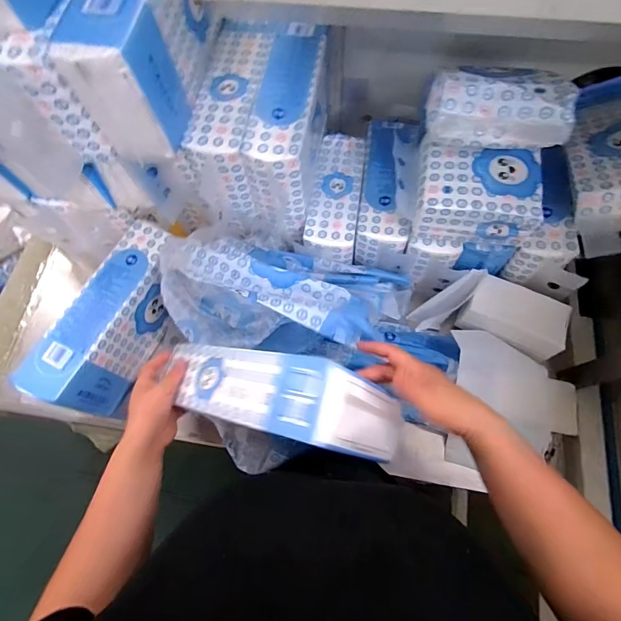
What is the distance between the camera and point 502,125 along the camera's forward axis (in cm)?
46.2

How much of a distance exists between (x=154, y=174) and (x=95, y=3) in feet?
0.746

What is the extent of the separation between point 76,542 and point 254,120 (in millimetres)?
565

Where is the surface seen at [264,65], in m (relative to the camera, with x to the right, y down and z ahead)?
(-0.071, -0.376, 0.561)

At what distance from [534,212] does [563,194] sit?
14.1 cm

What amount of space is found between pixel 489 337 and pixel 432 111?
1.261 ft

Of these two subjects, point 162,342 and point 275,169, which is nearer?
point 275,169

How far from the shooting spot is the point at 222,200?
612 millimetres

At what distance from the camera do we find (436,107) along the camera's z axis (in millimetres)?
480

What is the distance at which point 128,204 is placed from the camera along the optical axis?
685mm

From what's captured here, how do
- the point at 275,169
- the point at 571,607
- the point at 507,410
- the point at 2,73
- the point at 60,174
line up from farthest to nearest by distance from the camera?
the point at 507,410 > the point at 60,174 > the point at 275,169 > the point at 2,73 > the point at 571,607

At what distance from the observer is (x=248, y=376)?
0.479 metres

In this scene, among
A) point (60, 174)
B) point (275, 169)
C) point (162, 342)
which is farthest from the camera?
point (162, 342)

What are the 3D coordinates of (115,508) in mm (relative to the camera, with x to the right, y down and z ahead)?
(-228, 229, 449)

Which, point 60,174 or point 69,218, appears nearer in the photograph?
point 60,174

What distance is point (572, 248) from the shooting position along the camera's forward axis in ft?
1.978

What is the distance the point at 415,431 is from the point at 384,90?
0.679m

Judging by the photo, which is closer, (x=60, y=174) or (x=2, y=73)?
(x=2, y=73)

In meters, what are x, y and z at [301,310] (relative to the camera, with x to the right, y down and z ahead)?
(-0.012, -0.002, 0.499)

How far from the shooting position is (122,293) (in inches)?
24.70

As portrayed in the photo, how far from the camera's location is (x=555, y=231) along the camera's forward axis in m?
0.613

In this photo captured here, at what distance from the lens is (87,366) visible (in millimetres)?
577

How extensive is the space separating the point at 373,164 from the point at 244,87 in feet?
0.852
